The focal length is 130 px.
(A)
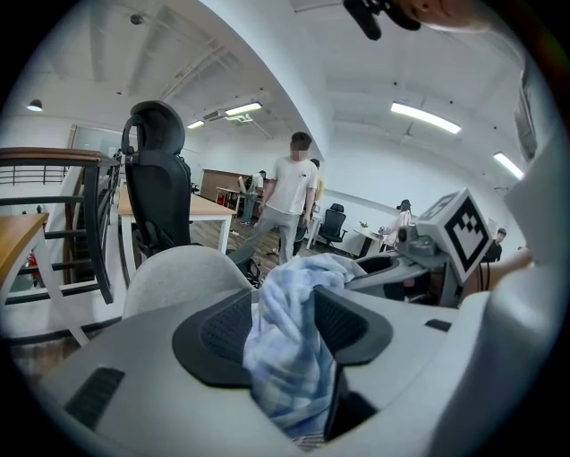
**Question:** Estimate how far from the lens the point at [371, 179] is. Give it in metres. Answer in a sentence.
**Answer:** The distance between the lens and the point at [371, 179] is 2.64m.

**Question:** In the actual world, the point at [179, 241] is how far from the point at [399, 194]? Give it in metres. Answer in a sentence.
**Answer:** A straight line from the point at [179, 241] to the point at [399, 194] would be 3.61m long.

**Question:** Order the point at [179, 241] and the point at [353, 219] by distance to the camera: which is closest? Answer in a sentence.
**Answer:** Between the point at [353, 219] and the point at [179, 241], the nearer to the camera turns out to be the point at [179, 241].

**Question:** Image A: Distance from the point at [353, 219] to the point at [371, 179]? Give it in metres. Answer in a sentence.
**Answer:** The point at [371, 179] and the point at [353, 219] sit about 0.99m from each other.

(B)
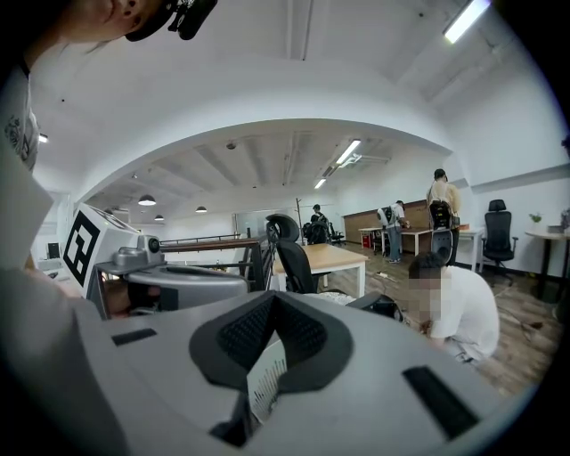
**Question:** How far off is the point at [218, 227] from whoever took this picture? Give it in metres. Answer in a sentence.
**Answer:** Measured from the camera, the point at [218, 227] is 5.20m away.

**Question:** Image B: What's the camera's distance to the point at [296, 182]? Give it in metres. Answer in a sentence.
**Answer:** Measured from the camera, the point at [296, 182] is 5.11m away.

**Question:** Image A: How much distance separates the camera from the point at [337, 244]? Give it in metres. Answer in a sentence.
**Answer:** The point at [337, 244] lies at roughly 3.14m from the camera.

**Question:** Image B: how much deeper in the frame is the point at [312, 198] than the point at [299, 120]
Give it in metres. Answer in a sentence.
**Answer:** Relative to the point at [299, 120], the point at [312, 198] is further back by 4.07m.

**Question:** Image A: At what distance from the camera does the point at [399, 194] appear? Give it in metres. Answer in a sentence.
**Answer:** The estimated depth of the point at [399, 194] from the camera is 2.41m.

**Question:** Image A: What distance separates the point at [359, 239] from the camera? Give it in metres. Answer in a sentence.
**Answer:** The point at [359, 239] lies at roughly 2.92m from the camera.

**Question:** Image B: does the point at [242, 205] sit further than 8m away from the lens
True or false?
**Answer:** false

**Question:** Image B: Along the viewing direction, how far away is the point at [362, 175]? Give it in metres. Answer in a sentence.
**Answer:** The camera depth at the point at [362, 175] is 4.10m.

